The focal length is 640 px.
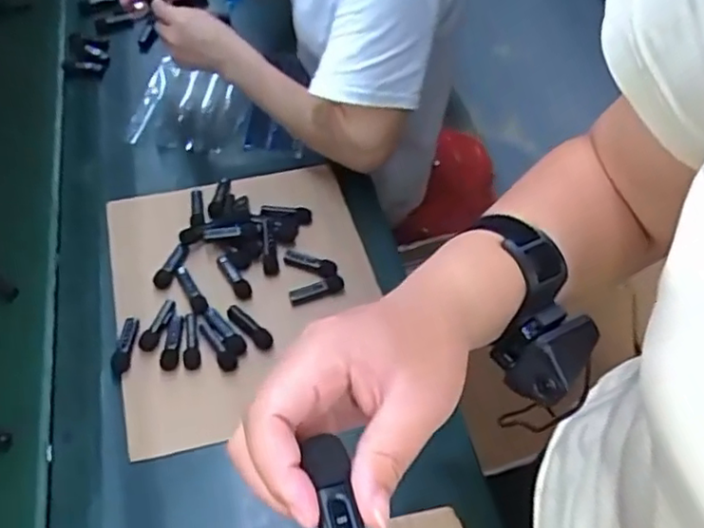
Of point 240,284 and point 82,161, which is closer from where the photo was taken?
point 240,284

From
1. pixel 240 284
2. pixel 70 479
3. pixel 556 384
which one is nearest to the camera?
pixel 556 384

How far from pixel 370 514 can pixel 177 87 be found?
0.817 m

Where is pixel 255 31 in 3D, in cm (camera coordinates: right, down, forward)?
(-16.3, -39.1, 106.6)

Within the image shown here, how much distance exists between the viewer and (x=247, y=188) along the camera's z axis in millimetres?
830

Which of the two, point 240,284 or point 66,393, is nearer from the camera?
point 66,393

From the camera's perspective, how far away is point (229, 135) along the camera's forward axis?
94.6 cm

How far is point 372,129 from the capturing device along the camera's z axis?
2.535ft

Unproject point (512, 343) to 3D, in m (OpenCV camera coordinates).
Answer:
(0.085, 0.042, 0.348)

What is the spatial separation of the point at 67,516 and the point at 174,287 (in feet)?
0.863

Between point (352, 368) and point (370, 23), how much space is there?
0.535 metres

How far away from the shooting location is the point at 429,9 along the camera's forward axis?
709 mm

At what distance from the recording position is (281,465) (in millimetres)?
226

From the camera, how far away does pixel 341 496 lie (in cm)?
23.0

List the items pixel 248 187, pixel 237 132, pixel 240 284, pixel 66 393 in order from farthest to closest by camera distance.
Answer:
pixel 237 132 → pixel 248 187 → pixel 240 284 → pixel 66 393

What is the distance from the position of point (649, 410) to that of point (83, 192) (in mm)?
781

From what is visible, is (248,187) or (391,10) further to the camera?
(248,187)

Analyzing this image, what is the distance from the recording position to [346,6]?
0.689 m

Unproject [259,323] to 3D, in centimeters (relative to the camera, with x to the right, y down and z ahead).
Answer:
(-10.4, 6.7, 71.2)

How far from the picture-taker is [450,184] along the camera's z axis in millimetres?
1168

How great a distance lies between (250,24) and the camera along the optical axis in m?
1.053

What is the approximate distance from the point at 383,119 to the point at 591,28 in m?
1.748

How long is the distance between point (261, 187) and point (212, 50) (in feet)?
0.597
